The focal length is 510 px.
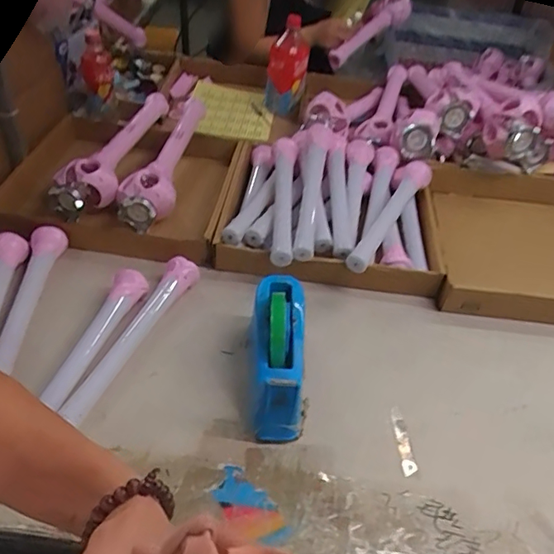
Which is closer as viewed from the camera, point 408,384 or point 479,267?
point 408,384

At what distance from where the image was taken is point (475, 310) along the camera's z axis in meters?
0.829

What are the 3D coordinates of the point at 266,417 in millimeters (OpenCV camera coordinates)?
(-12, 169, 615)

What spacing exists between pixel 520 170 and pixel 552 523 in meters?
0.779

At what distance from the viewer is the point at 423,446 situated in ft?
2.142

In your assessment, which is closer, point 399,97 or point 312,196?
point 312,196

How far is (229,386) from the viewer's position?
2.281ft

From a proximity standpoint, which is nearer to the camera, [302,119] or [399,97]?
[302,119]

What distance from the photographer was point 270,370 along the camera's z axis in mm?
620

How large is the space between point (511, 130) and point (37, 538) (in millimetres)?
1055

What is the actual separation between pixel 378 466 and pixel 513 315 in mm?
369

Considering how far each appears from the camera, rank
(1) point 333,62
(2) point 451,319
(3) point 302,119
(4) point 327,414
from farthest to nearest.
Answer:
(1) point 333,62, (3) point 302,119, (2) point 451,319, (4) point 327,414

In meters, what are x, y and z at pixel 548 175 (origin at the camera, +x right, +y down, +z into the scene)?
(0.583, -0.217, 1.096)

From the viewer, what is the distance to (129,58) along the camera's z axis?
4.853 ft

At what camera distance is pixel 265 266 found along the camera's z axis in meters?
0.831

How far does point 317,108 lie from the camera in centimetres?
116.3

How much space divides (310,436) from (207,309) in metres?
0.265

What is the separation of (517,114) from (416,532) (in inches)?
32.96

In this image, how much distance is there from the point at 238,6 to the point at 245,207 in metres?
0.989

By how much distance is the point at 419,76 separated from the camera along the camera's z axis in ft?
4.667

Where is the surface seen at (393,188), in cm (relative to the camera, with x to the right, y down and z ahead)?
(23.5, -17.9, 103.1)

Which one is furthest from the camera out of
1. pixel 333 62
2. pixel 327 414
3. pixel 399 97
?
pixel 333 62

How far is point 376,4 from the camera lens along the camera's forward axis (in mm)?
1580
